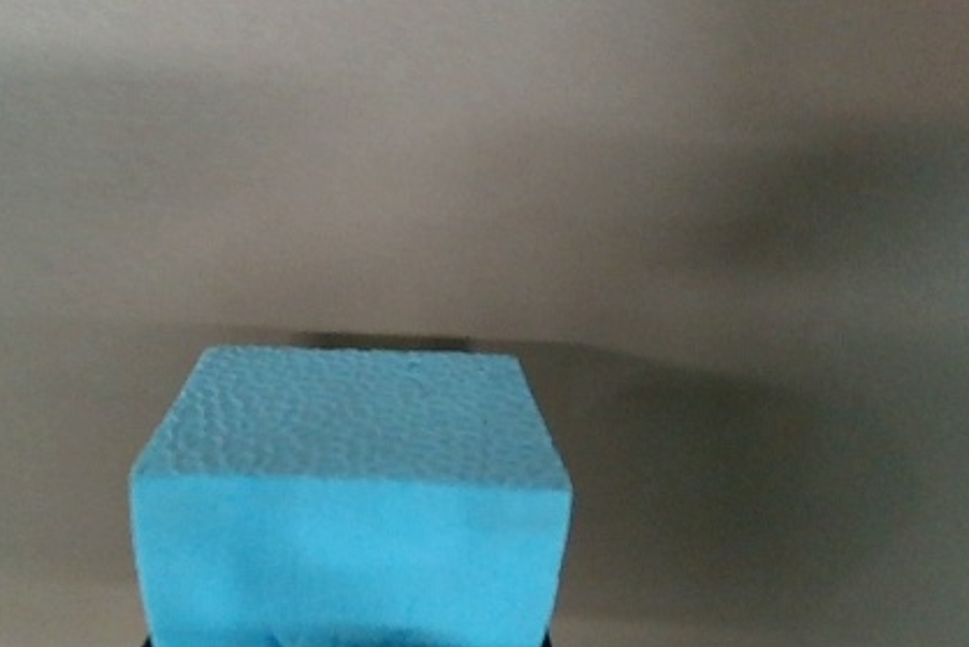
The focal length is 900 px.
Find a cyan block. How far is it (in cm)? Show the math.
Location: (348, 515)
Opposite edges: (144, 595), (552, 602)
Apparent size = √((552 − 144)² + (602 − 595)²) = 408 px
True size ≈ 5.6 cm
Depth = focal length × true size ÷ apparent size = 900 × 5.6 ÷ 408 = 12.4 cm
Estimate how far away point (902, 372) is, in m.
0.191
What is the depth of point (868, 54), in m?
0.166
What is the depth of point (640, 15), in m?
0.164
